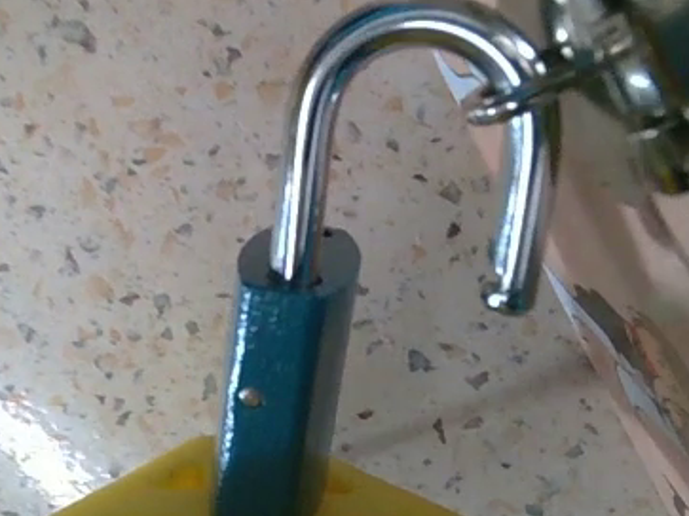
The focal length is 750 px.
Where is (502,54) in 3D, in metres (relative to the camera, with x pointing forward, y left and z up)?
(0.054, -0.011, 0.015)

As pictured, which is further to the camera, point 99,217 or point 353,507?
point 99,217

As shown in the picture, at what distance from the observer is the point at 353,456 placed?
12.1cm

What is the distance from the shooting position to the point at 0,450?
11.4 centimetres

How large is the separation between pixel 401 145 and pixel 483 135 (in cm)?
1.2

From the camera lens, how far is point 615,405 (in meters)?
0.122

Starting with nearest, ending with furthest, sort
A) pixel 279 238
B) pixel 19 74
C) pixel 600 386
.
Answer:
pixel 279 238 < pixel 19 74 < pixel 600 386

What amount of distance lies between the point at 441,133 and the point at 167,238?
0.143ft

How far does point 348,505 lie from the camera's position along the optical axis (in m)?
0.077

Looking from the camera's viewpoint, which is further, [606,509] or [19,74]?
[606,509]

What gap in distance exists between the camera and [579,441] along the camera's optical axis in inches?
4.91

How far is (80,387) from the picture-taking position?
0.372 ft

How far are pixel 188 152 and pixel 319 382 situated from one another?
56 mm

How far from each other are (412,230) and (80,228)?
50mm

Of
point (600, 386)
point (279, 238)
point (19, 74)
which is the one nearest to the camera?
point (279, 238)

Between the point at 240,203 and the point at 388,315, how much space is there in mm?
28

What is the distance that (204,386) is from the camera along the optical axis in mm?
116

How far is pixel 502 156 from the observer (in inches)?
4.21

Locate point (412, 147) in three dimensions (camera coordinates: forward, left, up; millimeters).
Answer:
(111, -10, 16)

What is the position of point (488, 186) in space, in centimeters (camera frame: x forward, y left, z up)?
(11.4, -2.1, 1.1)

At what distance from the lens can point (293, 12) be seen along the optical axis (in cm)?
10.5

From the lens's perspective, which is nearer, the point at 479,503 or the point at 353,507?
the point at 353,507
